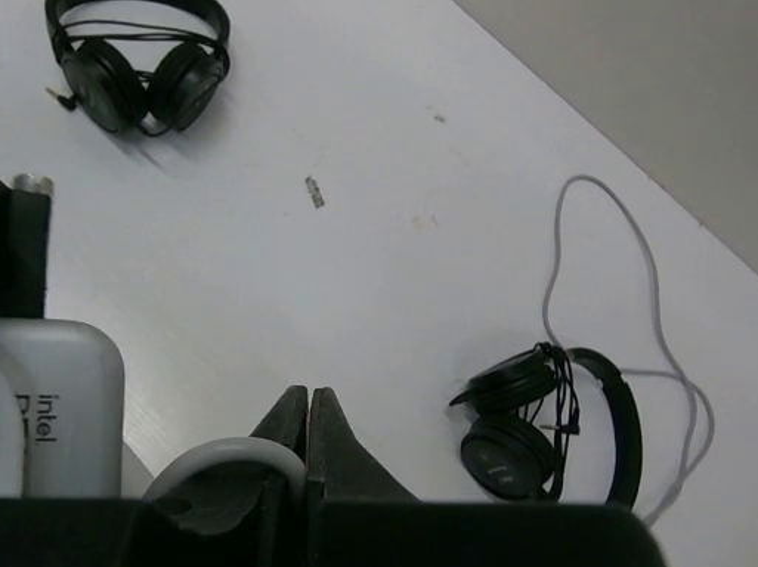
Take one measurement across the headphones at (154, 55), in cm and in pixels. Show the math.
Actual span ≈ 13.3 cm
Edge pixels: (55, 55), (228, 55)
Span in pixels = 228 - 55 = 173 px
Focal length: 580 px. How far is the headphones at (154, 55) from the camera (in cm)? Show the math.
Distance from the camera = focal length * actual span / span in pixels = 580 * 13.3 / 173 = 44.6 cm
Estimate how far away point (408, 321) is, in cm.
49.7
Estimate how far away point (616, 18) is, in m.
0.547
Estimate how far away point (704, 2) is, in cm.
49.4
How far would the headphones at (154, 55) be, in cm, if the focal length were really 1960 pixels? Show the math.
Distance from the camera = focal length * actual span / span in pixels = 1960 * 13.3 / 173 = 150.7 cm
